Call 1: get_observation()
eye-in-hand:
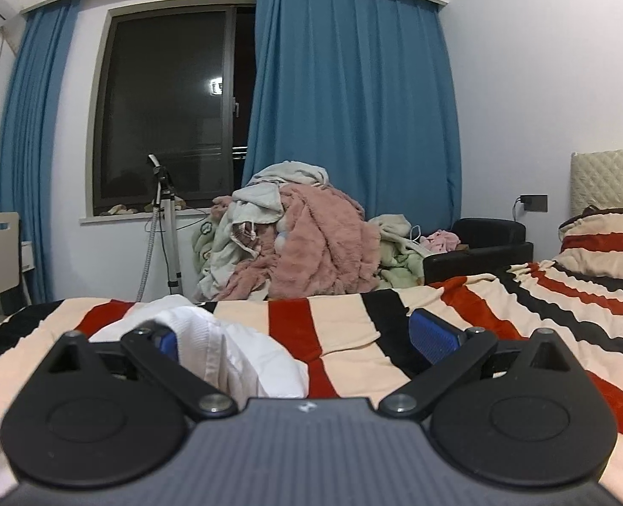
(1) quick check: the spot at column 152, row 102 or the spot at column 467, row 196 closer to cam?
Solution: The spot at column 152, row 102 is closer.
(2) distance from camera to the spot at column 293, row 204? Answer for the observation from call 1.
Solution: The camera is 1.27 meters from the spot at column 293, row 204.
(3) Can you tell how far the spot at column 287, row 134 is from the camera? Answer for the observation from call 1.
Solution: Roughly 1.72 meters.
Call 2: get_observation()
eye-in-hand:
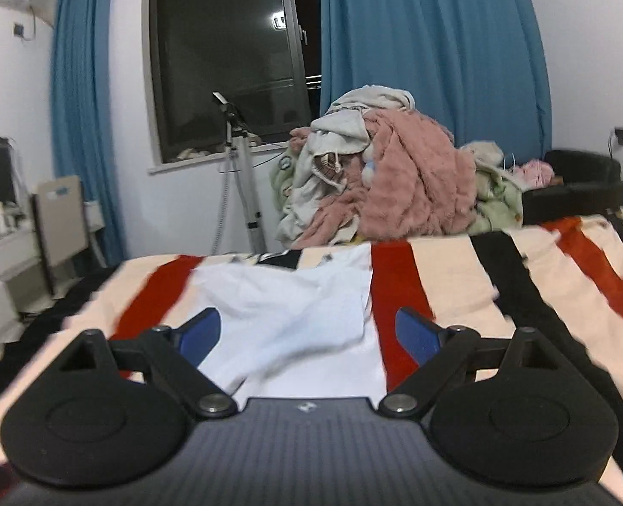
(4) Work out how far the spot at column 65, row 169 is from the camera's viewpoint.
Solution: About 1.50 meters from the camera.
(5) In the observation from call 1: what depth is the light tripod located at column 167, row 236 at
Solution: I'd say 1.42 meters.
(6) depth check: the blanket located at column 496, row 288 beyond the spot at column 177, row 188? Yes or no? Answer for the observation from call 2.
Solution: No.
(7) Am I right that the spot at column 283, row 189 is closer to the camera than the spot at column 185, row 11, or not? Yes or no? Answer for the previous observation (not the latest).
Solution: Yes.
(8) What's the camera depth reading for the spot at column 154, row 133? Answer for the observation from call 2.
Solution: About 1.63 meters.
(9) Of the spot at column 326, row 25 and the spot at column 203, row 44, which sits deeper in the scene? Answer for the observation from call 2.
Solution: That's the spot at column 203, row 44.
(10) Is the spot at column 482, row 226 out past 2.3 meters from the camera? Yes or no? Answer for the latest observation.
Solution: No.
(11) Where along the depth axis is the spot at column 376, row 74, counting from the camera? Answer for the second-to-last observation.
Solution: About 1.79 meters from the camera.
